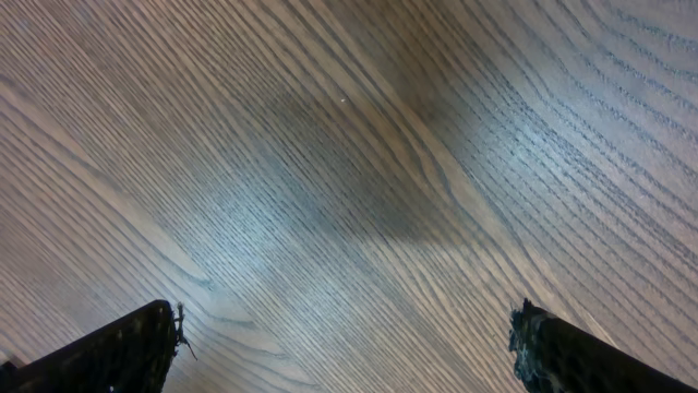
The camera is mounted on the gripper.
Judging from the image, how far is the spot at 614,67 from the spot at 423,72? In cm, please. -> Roughly 8.3 cm.
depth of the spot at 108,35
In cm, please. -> Roughly 18.9 cm.
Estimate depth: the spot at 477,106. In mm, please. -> Roughly 169 mm.
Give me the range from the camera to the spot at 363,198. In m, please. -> Roughly 0.192 m.
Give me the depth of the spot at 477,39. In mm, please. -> Roughly 160 mm.
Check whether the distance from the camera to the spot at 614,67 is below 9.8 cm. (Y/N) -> N.
